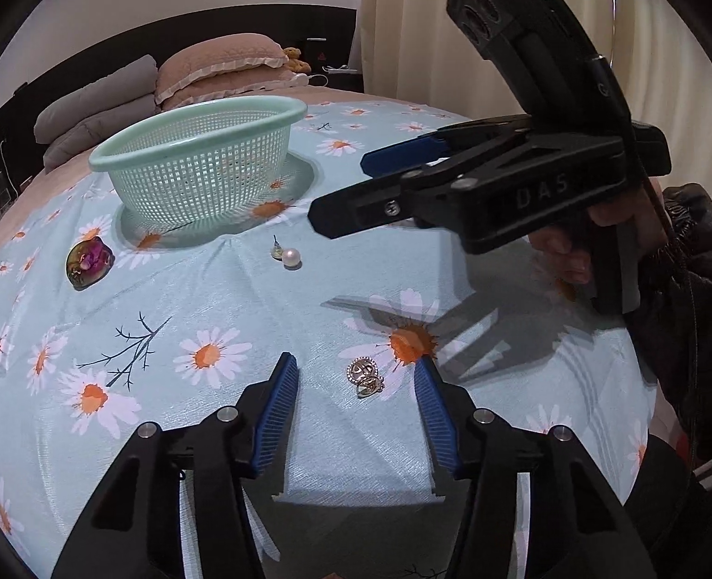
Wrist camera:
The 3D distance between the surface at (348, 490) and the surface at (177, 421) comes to 76 mm.
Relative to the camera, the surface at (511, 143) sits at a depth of 83 mm.
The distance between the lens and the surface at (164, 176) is 145 mm.
